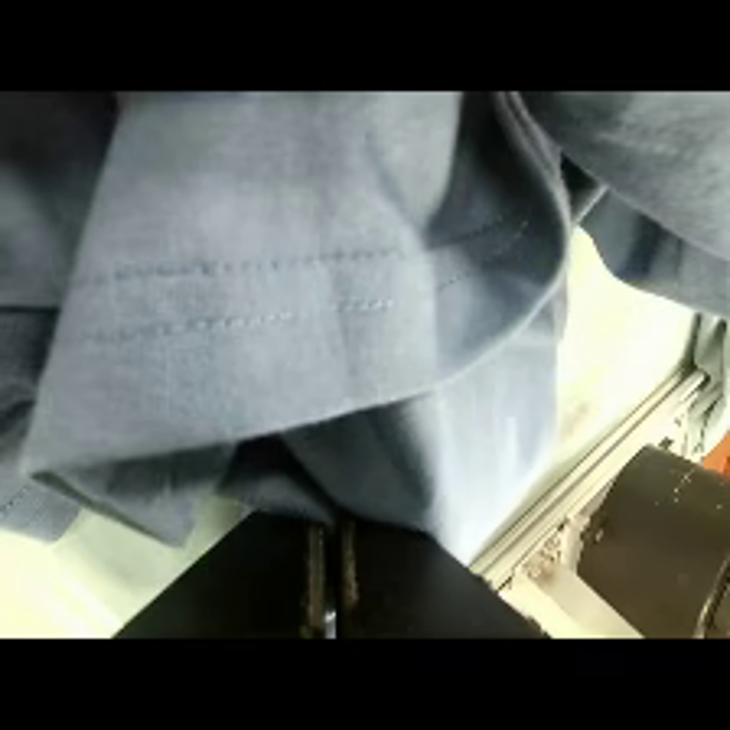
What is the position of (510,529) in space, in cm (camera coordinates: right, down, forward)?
(8.6, 7.7, 39.5)

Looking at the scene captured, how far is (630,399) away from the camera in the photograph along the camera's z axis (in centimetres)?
45.7

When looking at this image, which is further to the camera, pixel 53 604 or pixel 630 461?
pixel 630 461

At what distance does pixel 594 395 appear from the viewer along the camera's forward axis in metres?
0.412

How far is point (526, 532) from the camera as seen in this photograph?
400 millimetres

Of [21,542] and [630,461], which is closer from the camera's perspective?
[21,542]

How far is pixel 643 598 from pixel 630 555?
22 mm

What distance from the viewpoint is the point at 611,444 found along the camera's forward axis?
1.474 ft

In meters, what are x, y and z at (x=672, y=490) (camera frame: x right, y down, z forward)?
(0.176, 0.060, 0.413)

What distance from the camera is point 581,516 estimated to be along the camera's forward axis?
16.73 inches

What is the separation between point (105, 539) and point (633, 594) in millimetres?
309

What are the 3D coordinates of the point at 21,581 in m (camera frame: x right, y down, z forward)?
(-0.072, 0.046, 0.176)

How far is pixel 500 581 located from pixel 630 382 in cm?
14.3

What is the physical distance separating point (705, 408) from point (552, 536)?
187mm

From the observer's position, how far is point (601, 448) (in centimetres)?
44.4

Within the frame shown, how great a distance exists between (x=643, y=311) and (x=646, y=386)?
7.3 centimetres

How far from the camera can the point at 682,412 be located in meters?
0.499

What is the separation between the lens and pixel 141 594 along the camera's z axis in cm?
20.7

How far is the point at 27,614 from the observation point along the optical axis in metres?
0.182
